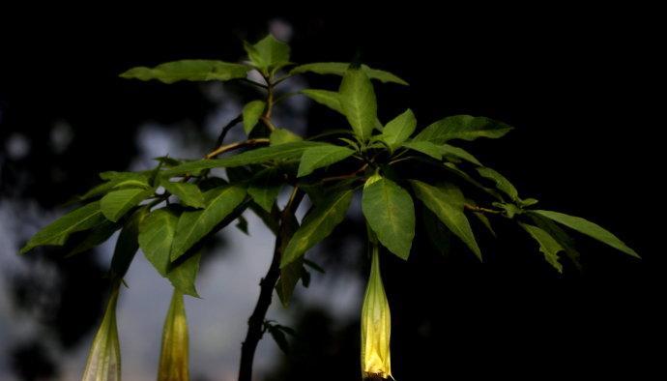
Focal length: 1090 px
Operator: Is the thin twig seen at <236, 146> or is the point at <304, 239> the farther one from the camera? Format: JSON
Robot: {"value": "thin twig seen at <236, 146>"}
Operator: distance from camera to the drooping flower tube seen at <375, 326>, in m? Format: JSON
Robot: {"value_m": 1.306}
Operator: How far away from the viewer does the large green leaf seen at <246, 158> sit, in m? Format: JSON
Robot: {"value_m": 1.315}
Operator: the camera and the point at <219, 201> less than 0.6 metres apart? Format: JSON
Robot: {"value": false}
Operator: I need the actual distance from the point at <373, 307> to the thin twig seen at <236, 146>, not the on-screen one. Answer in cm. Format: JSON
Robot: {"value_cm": 38.2}
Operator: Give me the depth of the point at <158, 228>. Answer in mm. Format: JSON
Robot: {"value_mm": 1352}
